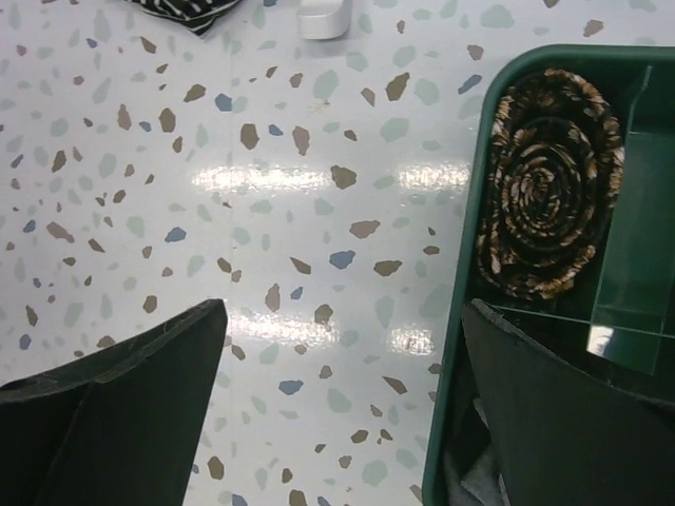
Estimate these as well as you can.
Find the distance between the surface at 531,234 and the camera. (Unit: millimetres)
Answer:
211mm
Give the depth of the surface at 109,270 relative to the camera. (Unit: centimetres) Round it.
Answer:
34cm
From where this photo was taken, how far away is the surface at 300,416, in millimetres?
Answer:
303mm
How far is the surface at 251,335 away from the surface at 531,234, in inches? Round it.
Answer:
8in
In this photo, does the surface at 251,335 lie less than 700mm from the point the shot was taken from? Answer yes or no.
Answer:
yes
